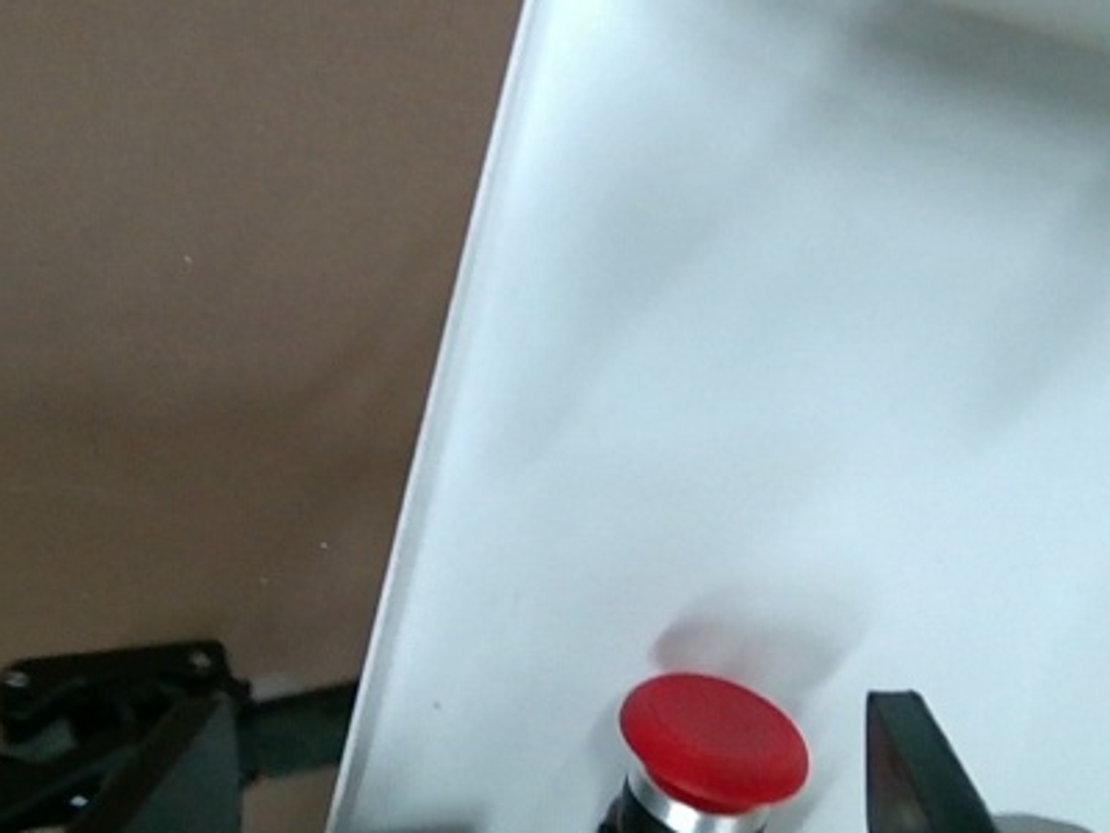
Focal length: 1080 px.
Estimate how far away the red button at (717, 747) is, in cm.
20.6
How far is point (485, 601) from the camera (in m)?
0.227
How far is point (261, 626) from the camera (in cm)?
38.2
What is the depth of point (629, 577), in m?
0.228
